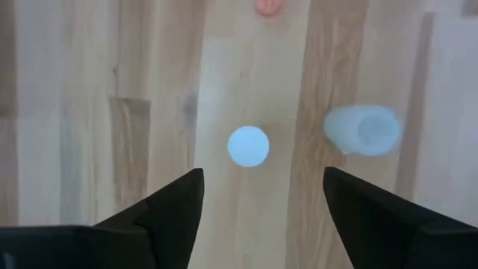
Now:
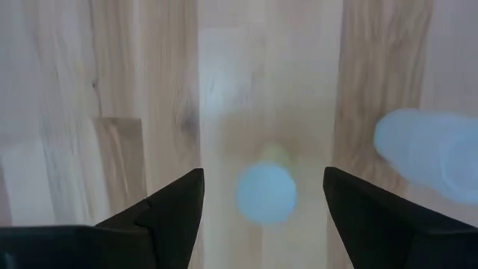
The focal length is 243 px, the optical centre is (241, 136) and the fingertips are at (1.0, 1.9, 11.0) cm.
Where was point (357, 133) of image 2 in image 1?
[312, 121]
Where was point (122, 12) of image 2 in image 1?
[146, 17]
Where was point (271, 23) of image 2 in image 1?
[258, 39]
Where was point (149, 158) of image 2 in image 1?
[153, 133]
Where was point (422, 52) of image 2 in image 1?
[356, 68]
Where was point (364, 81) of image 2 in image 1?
[319, 85]
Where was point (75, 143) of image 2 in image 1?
[89, 117]
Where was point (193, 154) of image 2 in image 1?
[190, 131]
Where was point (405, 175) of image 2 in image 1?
[345, 151]
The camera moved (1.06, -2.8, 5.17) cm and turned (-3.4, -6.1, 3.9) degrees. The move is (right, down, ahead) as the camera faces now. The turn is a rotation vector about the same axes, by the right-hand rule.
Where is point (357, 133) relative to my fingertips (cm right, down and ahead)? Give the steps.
In image 1: (312, 121)
Lens distortion: small
With the camera's turn undone = (312, 121) rotated by (3.4, 6.1, -3.9) degrees = (340, 100)
Disparity in y = 100 − 133 = -33 px
Pixels from centre = 100 − 136 = -36 px
Depth = (focal length × move down − pixels from centre × move ahead) / disparity = (243 × (-2.8) − (-36) × 5.17) / (-33) = (-680.4 − (-186.12)) / (-33) = -494.28 / (-33) = 15.0 cm
Right of the camera = (x − centre x) × depth / focal length = (357 − 241) × 15.0 / 243 = 7.2 cm
Down from the camera = (y − centre y) × depth / focal length = (133 − 136) × 15.0 / 243 = -0.2 cm
Offset = (right, down, depth) − fingertips = (7.2, -0.2, 15.0) − (1.0, 1.9, 11.0) = (6.2, -2.1, 4.0) cm
Between the fingers? no
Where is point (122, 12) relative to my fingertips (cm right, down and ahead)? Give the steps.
In image 1: (146, 17)
Lens distortion: small
With the camera's turn undone = (146, 17) rotated by (3.4, 6.1, -3.9) degrees = (164, 9)
Disparity in x = 164 − 122 = 42 px
Pixels from centre = 164 − 241 = -77 px
Depth = (focal length × move right − pixels from centre × move ahead) / disparity = (243 × 1.06 − (-77) × 5.17) / 42 = (257.58 − (-398.09)) / 42 = 655.67 / 42 = 15.6 cm
Right of the camera ≈ -7.7 cm
Down from the camera ≈ -8.1 cm
Offset = (right, down, depth) − fingertips = (-7.7, -8.1, 15.6) − (1.0, 1.9, 11.0) = (-8.7, -10.0, 4.6) cm
Between the fingers? no
